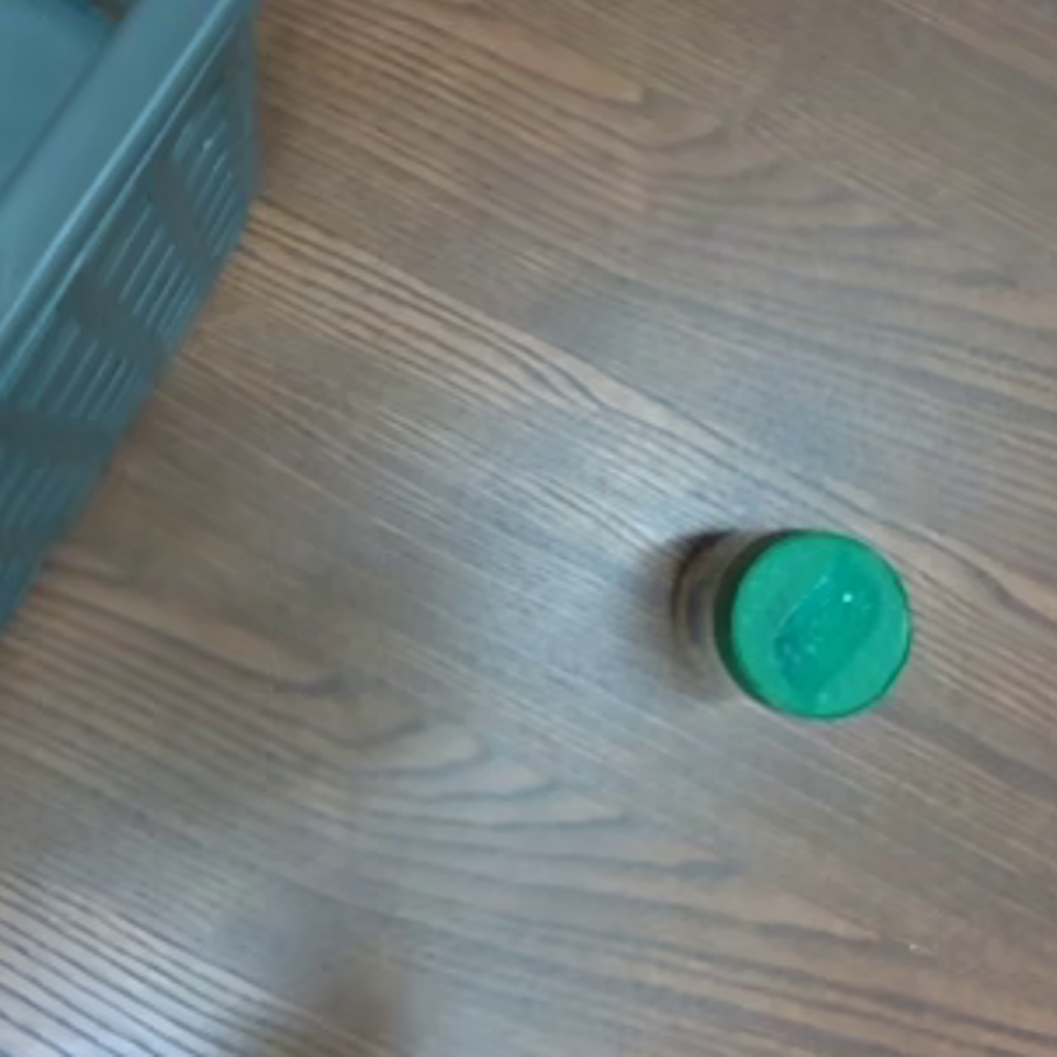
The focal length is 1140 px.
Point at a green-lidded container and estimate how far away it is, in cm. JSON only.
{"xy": [789, 596], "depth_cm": 39.4}
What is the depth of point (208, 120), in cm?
31.6
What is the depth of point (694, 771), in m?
0.47
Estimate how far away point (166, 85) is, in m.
0.21
